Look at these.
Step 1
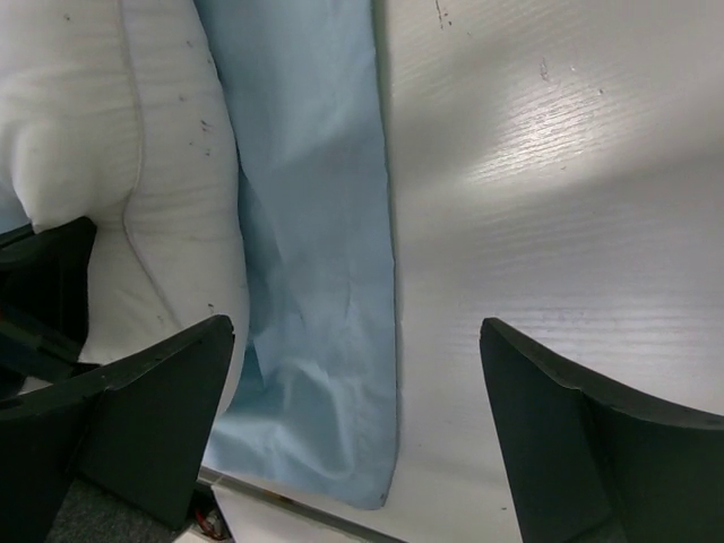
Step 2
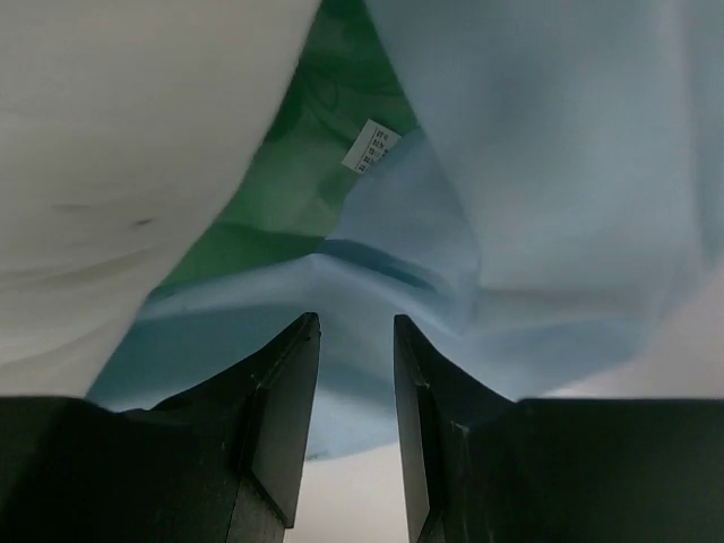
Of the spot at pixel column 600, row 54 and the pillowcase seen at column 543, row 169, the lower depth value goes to the spot at pixel column 600, row 54.
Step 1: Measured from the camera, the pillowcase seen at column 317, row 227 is 282 millimetres away.
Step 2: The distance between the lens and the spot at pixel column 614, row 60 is 170 millimetres.
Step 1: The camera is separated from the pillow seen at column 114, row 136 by 247 millimetres.
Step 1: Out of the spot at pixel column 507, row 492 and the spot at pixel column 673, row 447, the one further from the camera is the spot at pixel column 507, row 492.
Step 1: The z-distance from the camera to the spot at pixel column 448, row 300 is 241 millimetres.
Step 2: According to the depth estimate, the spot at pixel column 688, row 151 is 178 millimetres from the camera.
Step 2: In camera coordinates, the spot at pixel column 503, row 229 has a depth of 215 millimetres.
